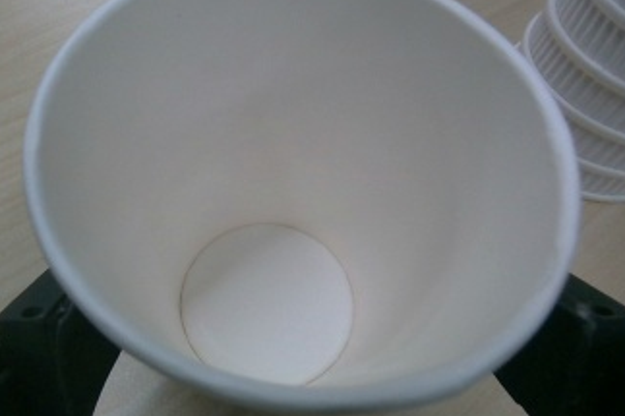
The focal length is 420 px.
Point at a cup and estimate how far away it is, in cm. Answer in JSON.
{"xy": [297, 188], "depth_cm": 12.0}
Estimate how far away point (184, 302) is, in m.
0.127
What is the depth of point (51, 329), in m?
0.064
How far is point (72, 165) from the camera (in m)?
0.069
